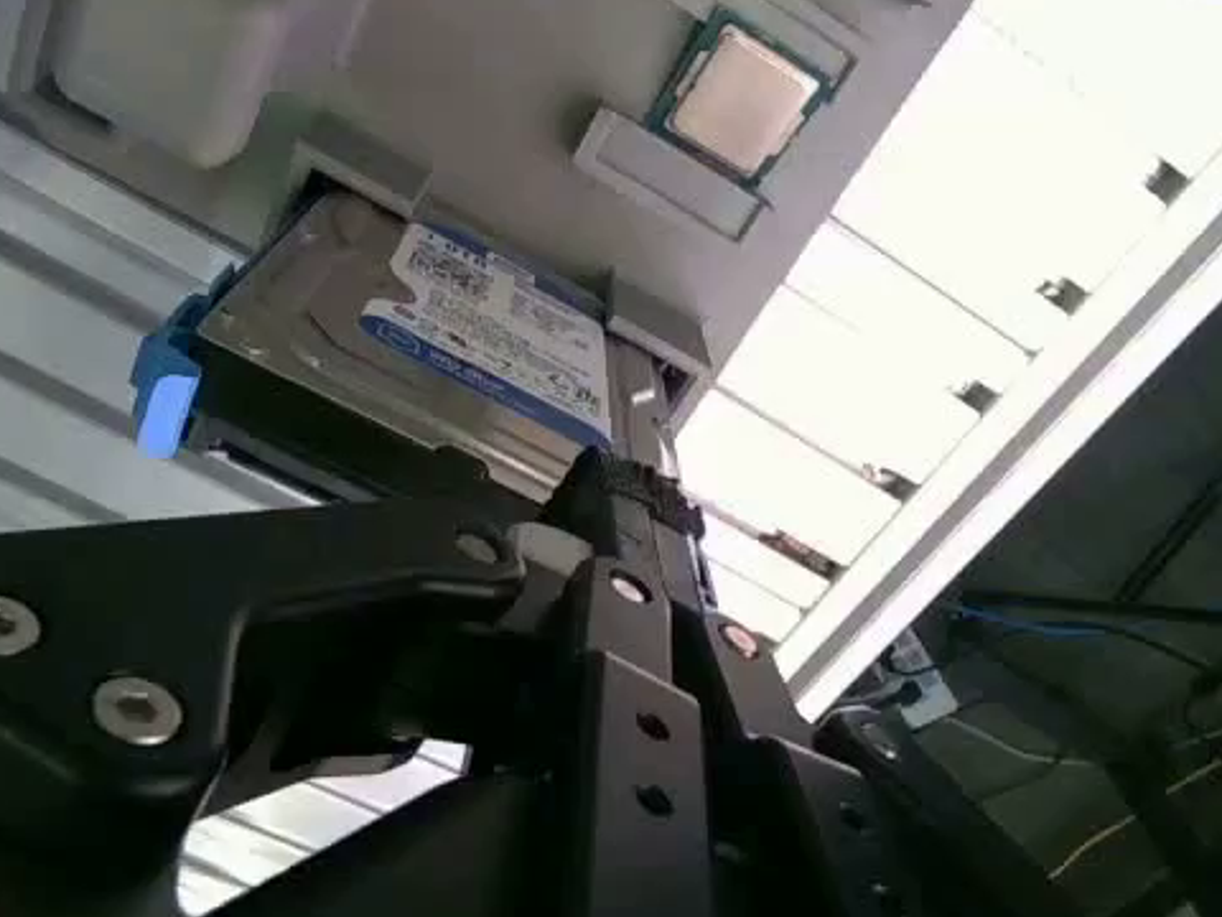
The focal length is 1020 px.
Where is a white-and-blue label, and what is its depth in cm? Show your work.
Position in the image: (495, 332)
Edges: (398, 278), (607, 382)
Apparent span = √((607 − 398)² + (382 − 278)²) = 233 px
True span ≈ 5.6 cm
Distance = focal length × true span ÷ apparent span = 1020 × 5.6 ÷ 233 = 24.5 cm
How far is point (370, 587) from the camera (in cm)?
9.8
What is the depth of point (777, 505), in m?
0.362
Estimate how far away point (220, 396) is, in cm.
17.5
